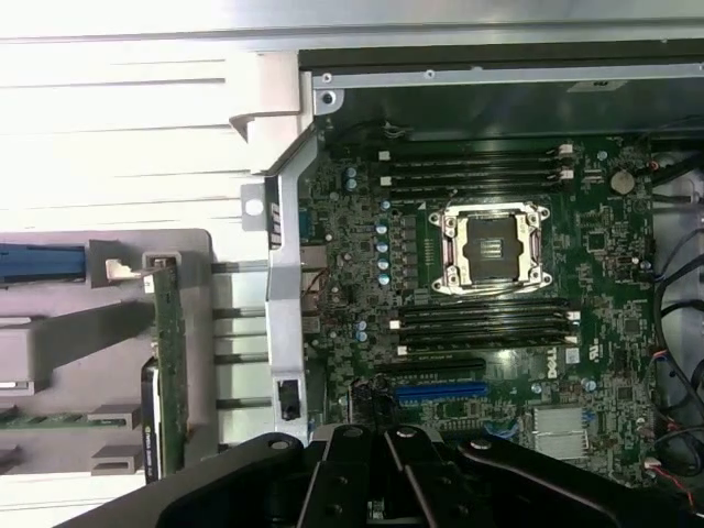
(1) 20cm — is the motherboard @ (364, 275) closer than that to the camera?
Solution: no
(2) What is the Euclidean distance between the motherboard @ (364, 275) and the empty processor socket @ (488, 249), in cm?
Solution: roughly 10.6cm
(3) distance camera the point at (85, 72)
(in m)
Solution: 0.366m from the camera.
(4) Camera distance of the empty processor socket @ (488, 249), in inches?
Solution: Estimated at 14.2in.
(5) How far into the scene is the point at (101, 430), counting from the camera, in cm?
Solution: I'd estimate 37.0cm.
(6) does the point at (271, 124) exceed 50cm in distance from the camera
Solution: no
